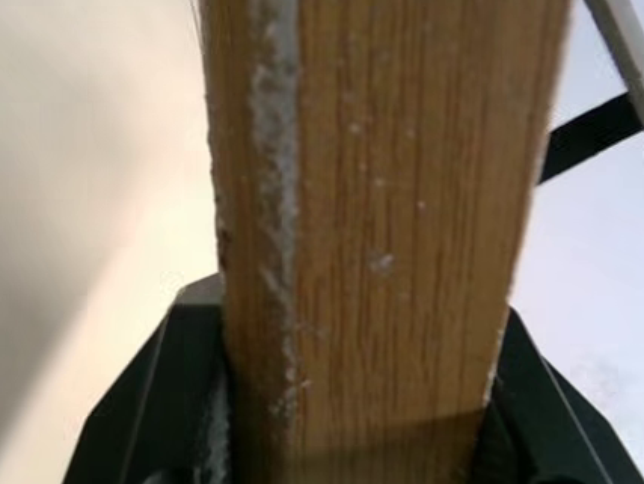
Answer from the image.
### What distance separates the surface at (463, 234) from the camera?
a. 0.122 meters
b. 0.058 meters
b.

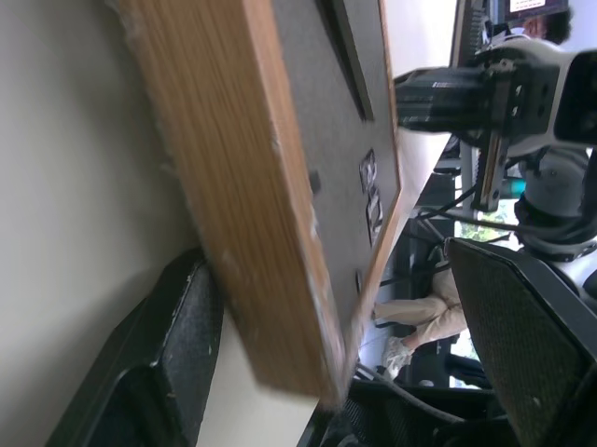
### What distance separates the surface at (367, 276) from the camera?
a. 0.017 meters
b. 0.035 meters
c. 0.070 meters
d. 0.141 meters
d.

